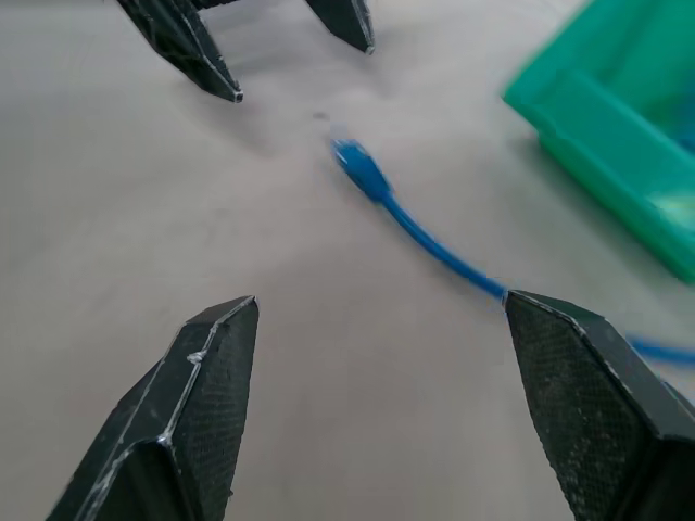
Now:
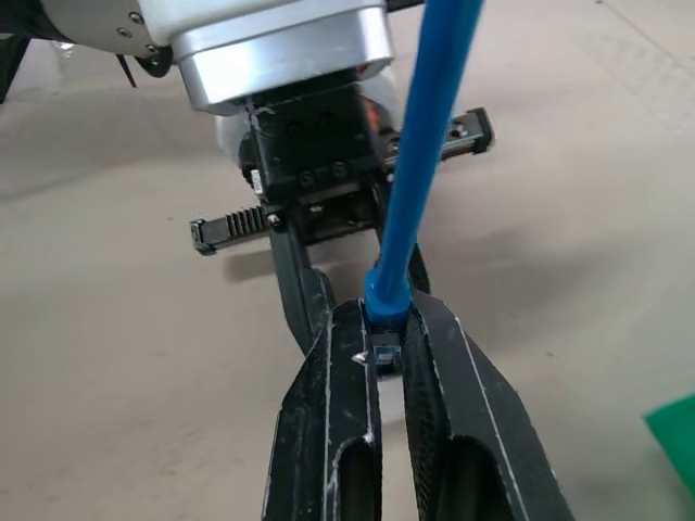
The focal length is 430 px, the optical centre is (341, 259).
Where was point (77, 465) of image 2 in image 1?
[108, 218]
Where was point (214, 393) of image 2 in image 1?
[208, 162]
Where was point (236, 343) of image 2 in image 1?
[214, 133]
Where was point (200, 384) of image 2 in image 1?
[194, 159]
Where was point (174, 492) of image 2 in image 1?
[200, 218]
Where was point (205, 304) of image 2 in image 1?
[178, 113]
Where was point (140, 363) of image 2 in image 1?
[136, 153]
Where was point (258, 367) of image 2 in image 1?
[238, 143]
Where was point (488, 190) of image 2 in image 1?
hidden
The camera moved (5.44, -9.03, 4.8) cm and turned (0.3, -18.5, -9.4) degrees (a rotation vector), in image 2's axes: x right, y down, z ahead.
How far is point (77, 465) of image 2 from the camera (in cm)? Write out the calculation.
Same point in image 1: (108, 218)
Lens distortion: small
With the camera's turn undone = (108, 218) rotated by (-0.3, 18.5, 9.4) degrees = (273, 202)
Disparity in y = 202 - 465 = -263 px
Pixels from centre = 202 - 259 = -57 px
Depth = (focal length * move down - pixels from centre * move ahead) / disparity = (430 * (-9.03) - (-57) * 4.8) / (-263) = (-3882.9 - (-273.6)) / (-263) = -3609.3 / (-263) = 13.7 cm
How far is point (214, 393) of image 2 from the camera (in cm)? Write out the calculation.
Same point in image 1: (208, 162)
Lens distortion: small
With the camera's turn undone = (208, 162) rotated by (-0.3, 18.5, 9.4) degrees = (367, 160)
Disparity in y = 160 - 393 = -233 px
Pixels from centre = 160 - 259 = -99 px
Depth = (focal length * move down - pixels from centre * move ahead) / disparity = (430 * (-9.03) - (-99) * 4.8) / (-233) = (-3882.9 - (-475.2)) / (-233) = -3407.7 / (-233) = 14.6 cm
